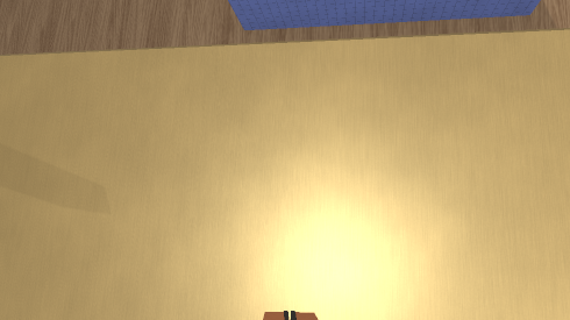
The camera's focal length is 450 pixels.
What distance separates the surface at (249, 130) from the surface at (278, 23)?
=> 75.1 centimeters
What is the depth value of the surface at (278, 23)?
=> 95.7 centimeters
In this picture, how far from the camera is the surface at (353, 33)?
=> 94.8 centimeters
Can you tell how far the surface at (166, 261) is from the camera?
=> 25.2 centimeters
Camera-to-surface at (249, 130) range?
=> 25.8 centimeters
